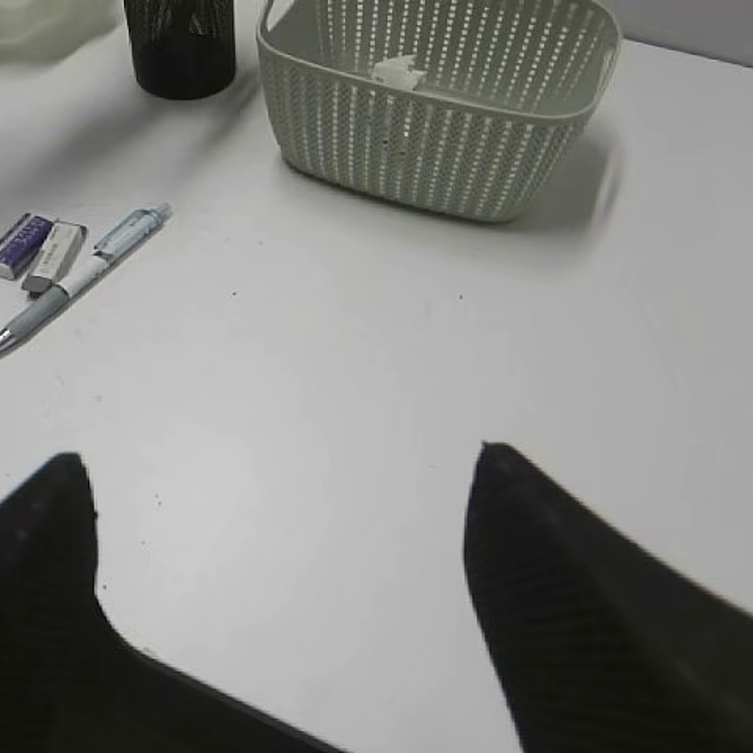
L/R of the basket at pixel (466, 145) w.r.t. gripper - Right.
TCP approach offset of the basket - 13 inches.
